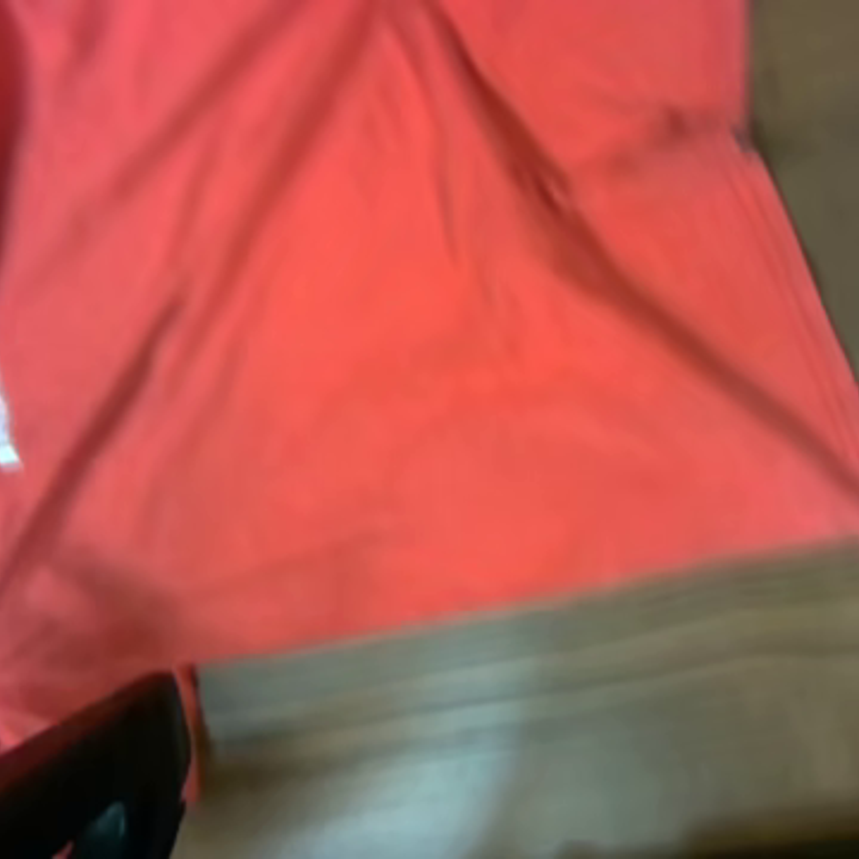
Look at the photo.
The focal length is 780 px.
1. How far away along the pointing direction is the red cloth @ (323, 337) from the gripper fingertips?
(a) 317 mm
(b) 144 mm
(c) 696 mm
a
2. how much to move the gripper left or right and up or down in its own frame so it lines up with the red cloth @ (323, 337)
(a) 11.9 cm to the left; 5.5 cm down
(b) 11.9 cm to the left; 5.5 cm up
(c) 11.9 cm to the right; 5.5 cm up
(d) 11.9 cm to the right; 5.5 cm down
a
